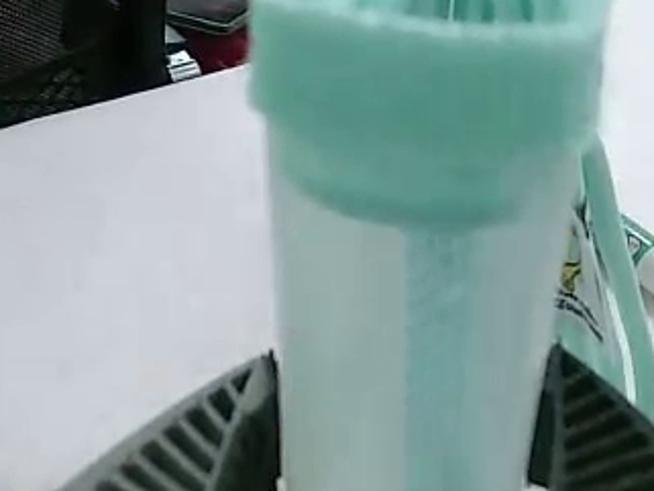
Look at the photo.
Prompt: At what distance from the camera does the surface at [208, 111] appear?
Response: 496 millimeters or so.

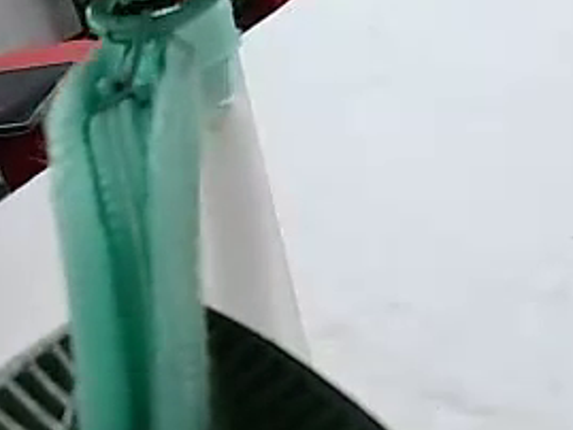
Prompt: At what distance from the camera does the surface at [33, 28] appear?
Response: 2517 millimeters or so.

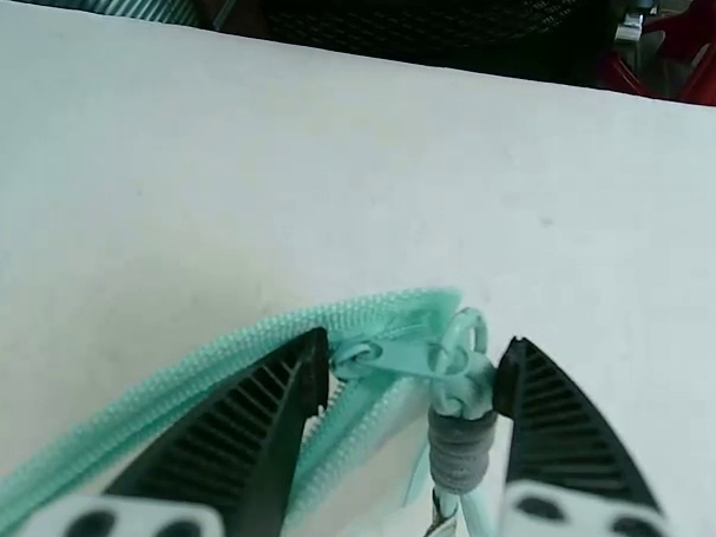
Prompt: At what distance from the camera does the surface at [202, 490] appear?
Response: 81 millimeters or so.

